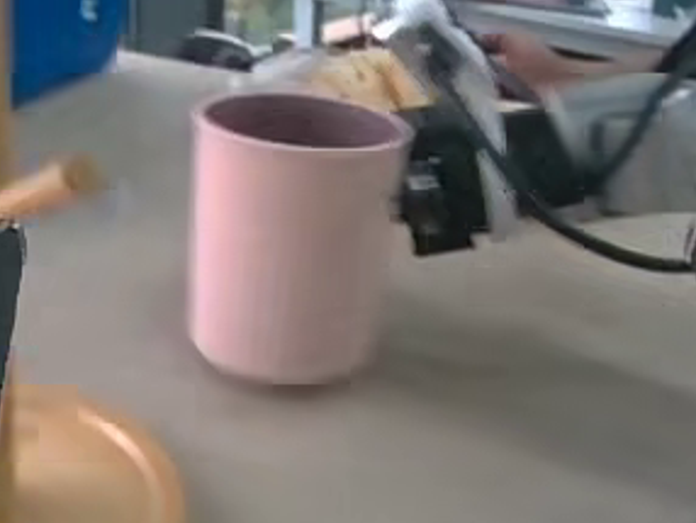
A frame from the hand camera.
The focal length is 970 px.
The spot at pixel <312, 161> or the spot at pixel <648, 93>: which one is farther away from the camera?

spot at pixel <648, 93>

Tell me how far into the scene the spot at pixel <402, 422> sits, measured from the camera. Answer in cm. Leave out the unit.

36.5

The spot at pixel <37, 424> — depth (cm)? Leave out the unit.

31.9

